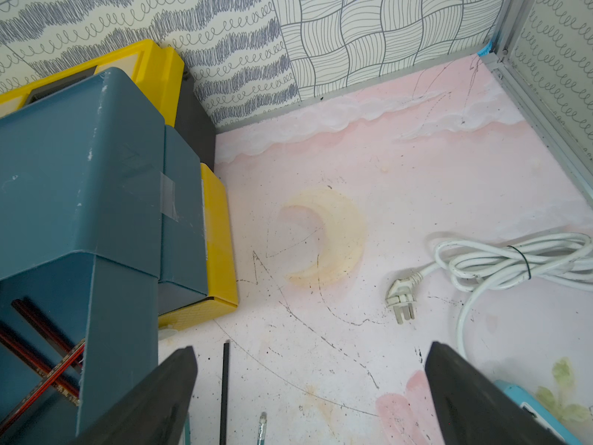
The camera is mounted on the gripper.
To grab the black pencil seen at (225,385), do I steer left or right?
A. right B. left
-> B.
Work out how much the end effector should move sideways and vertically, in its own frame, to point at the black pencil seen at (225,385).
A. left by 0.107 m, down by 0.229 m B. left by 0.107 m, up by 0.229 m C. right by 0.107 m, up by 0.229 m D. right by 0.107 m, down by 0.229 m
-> A.
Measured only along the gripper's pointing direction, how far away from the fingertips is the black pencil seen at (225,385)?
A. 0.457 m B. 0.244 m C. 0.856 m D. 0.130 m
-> D.
